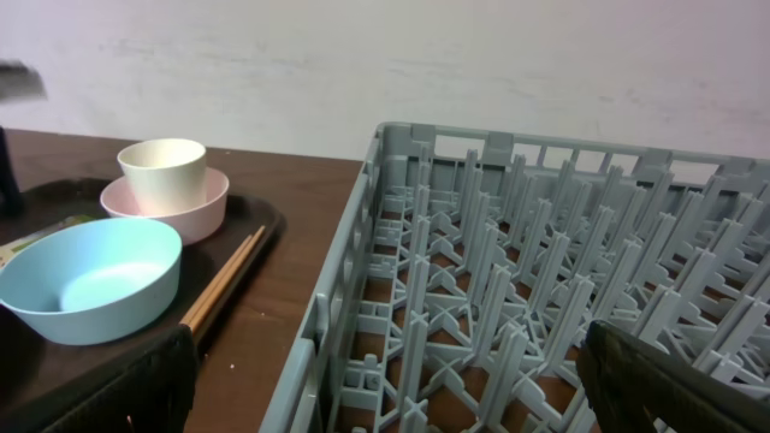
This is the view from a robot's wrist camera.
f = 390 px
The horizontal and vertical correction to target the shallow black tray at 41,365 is 234 mm left and 132 mm down.
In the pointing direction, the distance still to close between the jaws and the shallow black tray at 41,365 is 125 mm.
